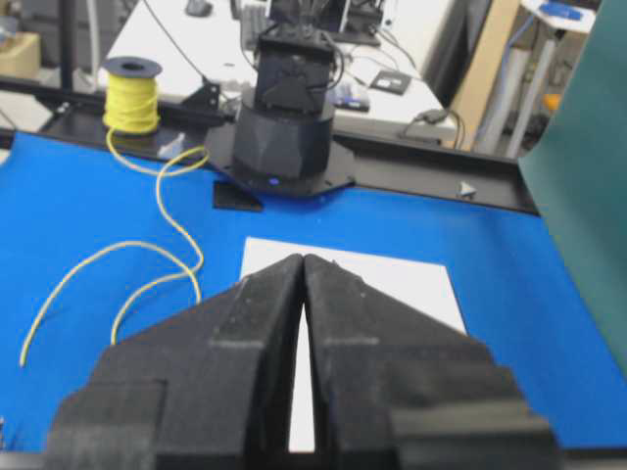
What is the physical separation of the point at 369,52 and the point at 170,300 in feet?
3.68

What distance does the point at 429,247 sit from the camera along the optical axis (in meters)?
0.76

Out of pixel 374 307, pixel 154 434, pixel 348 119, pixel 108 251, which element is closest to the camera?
pixel 154 434

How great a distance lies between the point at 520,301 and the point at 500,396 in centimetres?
65.3

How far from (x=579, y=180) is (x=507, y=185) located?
0.966ft

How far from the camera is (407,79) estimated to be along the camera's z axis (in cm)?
135.5

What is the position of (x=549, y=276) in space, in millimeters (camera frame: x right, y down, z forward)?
(281, 38, 748)

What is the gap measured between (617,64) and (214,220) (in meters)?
0.44

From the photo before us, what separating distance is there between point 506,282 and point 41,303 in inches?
19.05

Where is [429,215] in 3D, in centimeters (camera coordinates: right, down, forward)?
(15.5, -3.6, 82.5)

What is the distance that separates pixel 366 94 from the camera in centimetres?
121.0

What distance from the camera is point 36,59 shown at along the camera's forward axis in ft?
9.72

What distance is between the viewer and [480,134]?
7.240ft

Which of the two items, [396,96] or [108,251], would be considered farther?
[396,96]

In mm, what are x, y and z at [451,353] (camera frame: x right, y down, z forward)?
(18, 14, 80)

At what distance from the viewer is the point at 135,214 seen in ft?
2.29

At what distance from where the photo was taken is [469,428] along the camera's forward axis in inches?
2.67

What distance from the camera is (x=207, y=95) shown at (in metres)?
0.98

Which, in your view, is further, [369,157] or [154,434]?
[369,157]

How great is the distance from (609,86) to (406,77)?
78.7 cm

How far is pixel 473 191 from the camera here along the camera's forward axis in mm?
911

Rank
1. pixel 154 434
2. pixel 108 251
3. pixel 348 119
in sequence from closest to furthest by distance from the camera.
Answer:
pixel 154 434 → pixel 108 251 → pixel 348 119
